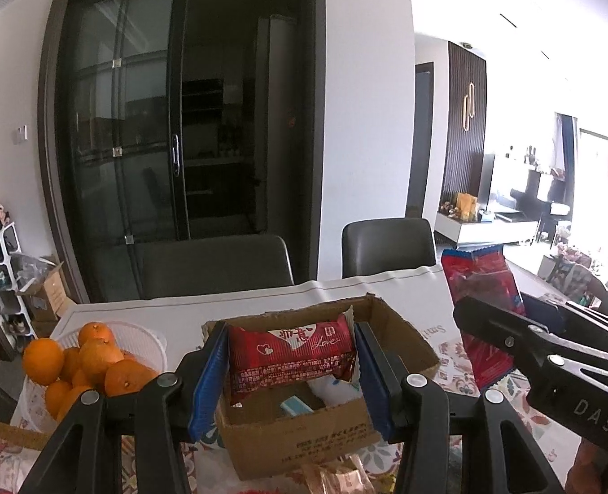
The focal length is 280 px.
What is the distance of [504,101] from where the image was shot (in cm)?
238.1

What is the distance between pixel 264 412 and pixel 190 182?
1.51 meters

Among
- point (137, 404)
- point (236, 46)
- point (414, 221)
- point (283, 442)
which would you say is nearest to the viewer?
point (137, 404)

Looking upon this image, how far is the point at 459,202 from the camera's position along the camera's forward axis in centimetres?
253.6

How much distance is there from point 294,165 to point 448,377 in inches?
56.99

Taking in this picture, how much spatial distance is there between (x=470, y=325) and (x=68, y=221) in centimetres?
178.4

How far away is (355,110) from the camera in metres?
1.35

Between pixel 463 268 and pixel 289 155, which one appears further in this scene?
pixel 289 155

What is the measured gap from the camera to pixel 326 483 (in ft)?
0.72

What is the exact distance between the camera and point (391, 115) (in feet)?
4.66

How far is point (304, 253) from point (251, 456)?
1.51 m

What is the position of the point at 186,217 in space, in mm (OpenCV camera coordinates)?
(-635, -166, 1404)

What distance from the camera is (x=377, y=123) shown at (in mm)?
1417

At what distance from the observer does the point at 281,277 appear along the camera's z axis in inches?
26.32

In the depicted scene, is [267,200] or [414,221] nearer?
[414,221]

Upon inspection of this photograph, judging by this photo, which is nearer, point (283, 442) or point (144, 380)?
point (283, 442)

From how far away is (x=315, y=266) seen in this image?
5.444 ft

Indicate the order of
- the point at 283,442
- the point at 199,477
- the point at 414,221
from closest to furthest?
the point at 283,442
the point at 199,477
the point at 414,221

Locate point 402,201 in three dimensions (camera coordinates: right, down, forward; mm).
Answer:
(627, -294, 1669)

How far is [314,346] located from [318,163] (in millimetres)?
1401

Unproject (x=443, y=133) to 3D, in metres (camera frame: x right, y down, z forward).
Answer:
(1.488, -1.215, 2.498)

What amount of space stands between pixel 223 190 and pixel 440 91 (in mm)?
2506

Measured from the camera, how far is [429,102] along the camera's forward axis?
259.9cm
